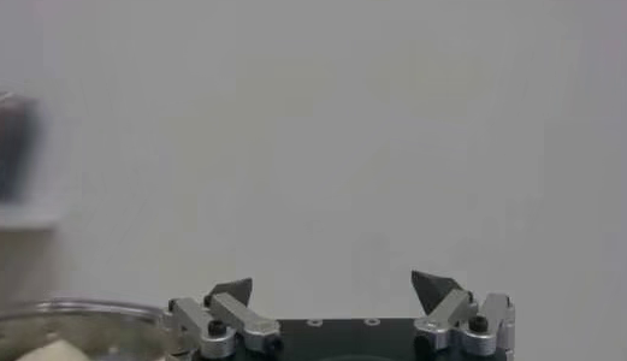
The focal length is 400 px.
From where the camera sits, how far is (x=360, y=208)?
0.580 meters

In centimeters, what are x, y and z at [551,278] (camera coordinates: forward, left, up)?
(50.2, -30.7, -12.6)

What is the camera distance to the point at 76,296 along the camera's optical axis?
2.684ft

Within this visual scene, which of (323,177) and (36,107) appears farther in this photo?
(36,107)

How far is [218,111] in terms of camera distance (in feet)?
2.391

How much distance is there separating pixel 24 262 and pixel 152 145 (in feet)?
1.480

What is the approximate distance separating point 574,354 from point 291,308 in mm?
381

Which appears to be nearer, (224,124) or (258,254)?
(258,254)

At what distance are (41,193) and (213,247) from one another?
0.528m

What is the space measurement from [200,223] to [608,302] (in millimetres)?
619

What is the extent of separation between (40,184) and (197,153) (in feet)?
1.561

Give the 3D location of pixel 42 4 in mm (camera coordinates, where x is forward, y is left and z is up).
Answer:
(1040, 706, 459)

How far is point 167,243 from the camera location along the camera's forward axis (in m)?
0.734

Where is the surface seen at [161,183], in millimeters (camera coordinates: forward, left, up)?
(764, 292, -6)

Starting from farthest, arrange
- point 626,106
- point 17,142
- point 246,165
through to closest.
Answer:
point 17,142
point 246,165
point 626,106

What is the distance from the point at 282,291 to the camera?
61.1 centimetres

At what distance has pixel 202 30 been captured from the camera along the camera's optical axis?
30.76 inches

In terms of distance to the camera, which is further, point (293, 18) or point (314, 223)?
point (293, 18)

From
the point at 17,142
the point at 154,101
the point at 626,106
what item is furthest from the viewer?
the point at 17,142

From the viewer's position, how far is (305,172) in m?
0.627

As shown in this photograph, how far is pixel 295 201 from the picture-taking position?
626 mm

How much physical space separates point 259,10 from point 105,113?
1.371 ft

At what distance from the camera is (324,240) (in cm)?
59.2
